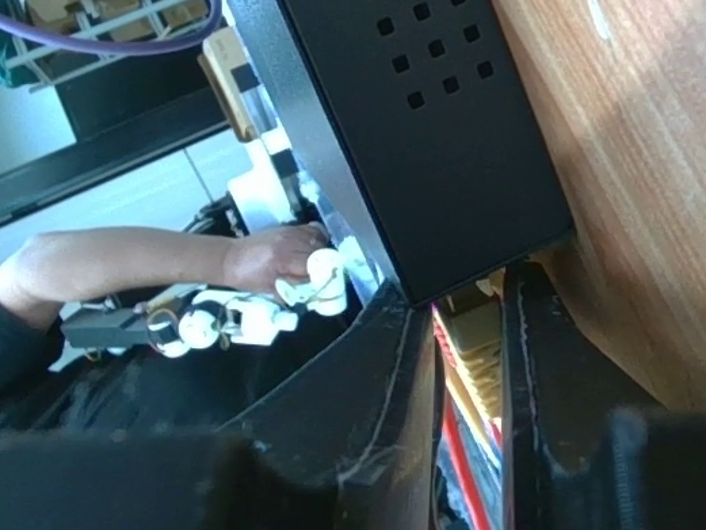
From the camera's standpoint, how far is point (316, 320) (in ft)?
3.64

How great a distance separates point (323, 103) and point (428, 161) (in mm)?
15

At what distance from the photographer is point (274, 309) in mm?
1079

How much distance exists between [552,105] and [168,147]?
448.8 cm

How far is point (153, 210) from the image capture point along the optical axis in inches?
175.99

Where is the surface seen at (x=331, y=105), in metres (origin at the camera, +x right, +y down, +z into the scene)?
(-0.002, -0.020, 0.109)

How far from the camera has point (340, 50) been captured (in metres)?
0.11

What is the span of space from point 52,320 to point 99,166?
11.272ft

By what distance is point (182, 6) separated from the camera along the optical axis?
567.2 cm

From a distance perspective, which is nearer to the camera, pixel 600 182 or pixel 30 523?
pixel 30 523

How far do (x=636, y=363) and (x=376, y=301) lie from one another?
0.04 m

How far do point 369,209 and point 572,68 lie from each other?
0.03 meters

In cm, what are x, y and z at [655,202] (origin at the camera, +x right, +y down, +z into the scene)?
(3.2, -0.6, 8.8)

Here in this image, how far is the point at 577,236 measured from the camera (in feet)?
0.39

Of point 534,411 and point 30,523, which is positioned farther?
point 534,411

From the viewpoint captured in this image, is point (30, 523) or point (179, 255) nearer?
point (30, 523)

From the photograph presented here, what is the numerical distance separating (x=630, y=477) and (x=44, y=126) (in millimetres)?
5059

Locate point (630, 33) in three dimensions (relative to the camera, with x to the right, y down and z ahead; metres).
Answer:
(0.025, -0.021, 0.075)

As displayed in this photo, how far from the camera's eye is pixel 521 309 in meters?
0.12

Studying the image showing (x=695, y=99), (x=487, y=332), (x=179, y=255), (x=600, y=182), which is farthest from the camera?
(x=179, y=255)

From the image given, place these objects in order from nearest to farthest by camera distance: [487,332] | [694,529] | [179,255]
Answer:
[694,529], [487,332], [179,255]

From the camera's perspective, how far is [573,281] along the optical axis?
0.435 ft

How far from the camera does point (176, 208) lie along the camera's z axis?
4.48m
